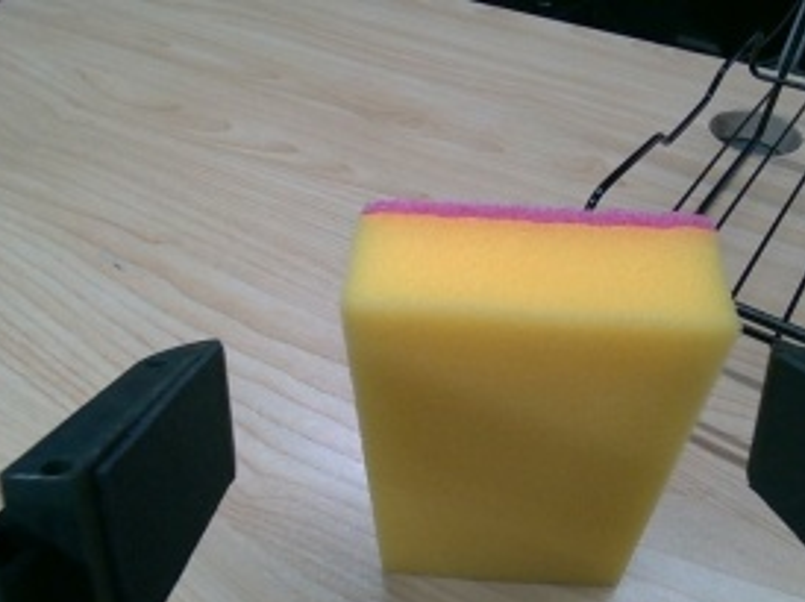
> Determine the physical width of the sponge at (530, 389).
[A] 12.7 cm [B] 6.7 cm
B
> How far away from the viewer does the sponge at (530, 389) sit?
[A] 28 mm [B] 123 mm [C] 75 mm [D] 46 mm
B
